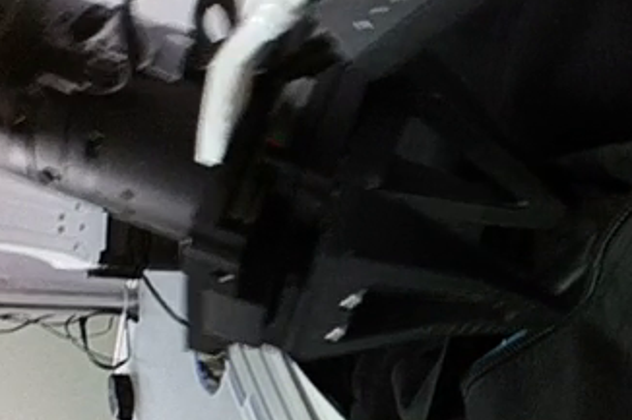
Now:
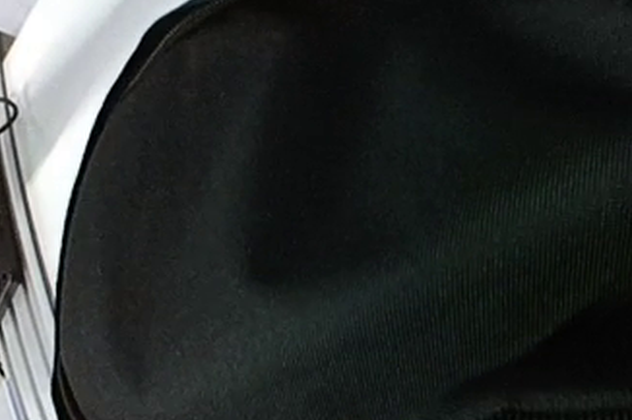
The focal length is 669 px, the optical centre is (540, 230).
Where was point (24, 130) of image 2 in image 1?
hidden
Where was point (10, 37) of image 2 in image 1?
hidden
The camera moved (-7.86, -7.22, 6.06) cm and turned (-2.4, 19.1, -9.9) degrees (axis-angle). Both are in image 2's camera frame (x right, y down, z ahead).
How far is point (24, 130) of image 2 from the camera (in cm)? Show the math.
Match in image 1: hidden, so can't triangulate
Depth by eye: about 44.1 cm
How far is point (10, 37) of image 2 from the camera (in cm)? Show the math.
Match in image 1: hidden, so can't triangulate
Depth by eye: about 48.8 cm
